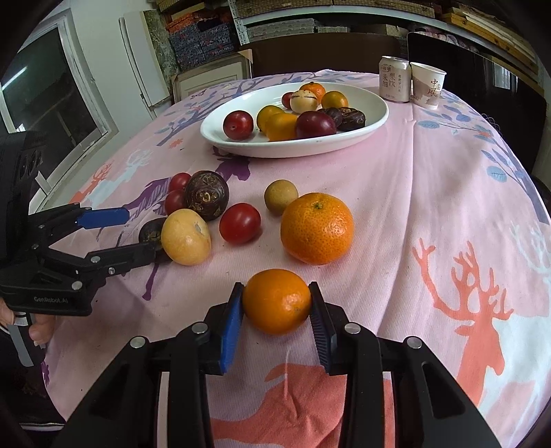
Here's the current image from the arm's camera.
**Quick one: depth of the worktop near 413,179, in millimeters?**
Its depth is about 169 mm.

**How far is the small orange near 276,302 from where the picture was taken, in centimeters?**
Roughly 9.8 cm.

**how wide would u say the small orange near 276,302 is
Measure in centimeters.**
Best guess: 3.4 cm.

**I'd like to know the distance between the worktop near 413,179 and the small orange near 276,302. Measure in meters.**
Roughly 0.173 m.

